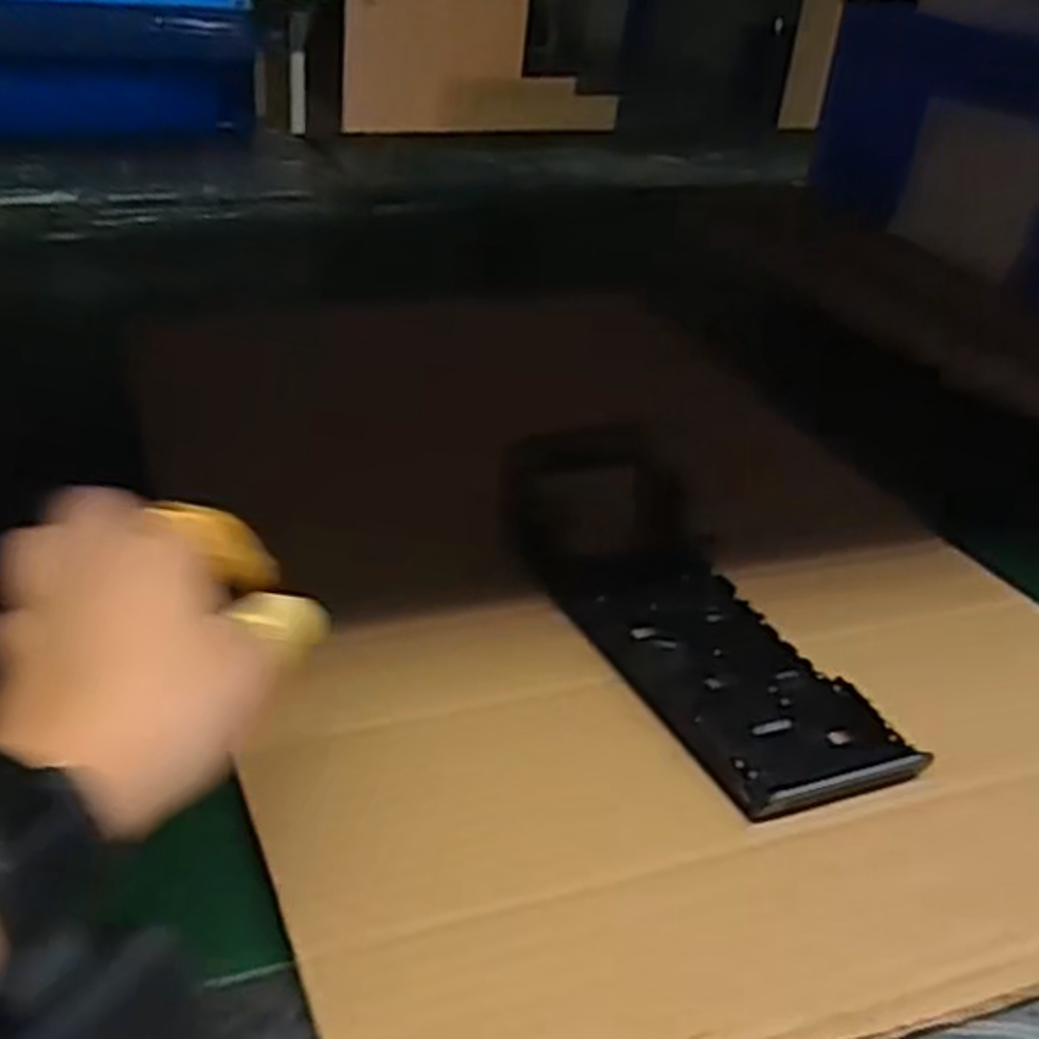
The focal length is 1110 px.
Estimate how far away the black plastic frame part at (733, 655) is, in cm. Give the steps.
Edges: (530, 436), (850, 796)
Physical size ~ 20.4 cm
Size in the image = sqrt((850 - 530)**2 + (796 - 436)**2) = 482 px
Distance from the camera = focal length * physical size / size in the image = 1110 * 20.4 / 482 = 47.0 cm
